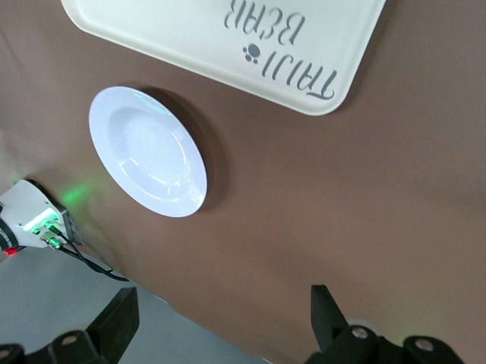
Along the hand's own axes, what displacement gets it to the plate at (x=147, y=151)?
14.2 cm to the left; 7.5 cm up; 32.0 cm forward

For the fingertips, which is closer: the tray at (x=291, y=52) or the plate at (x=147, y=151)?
closer: the tray

